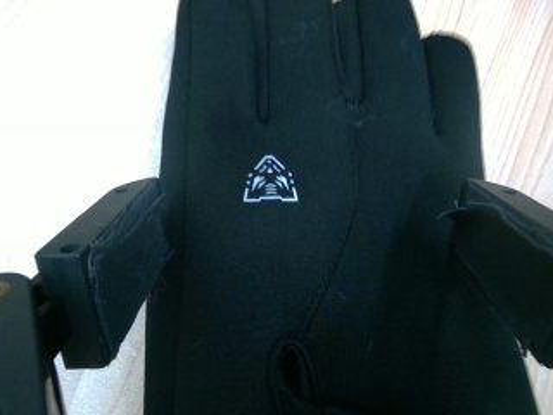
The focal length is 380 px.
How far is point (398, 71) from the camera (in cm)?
13.7
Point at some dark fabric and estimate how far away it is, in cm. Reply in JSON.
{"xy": [322, 108], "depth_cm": 12.9}
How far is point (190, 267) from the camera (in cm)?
10.5
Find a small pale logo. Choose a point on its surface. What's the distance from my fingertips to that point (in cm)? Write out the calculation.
Where the fingertips would meet: at (317, 214), depth ≈ 11.2 cm
Small pale logo: at (268, 184), depth ≈ 11.6 cm
Forward = object depth - fingertip depth = 11.6 - 11.2 = 0.4 cm
Right of the fingertips ≈ -1.4 cm
Down from the fingertips ≈ -0.9 cm
Distance = √(forward² + right² + down²) = √(0.4² + (-1.4)² + (-0.9)²) = 1.7 cm
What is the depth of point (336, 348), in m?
0.102
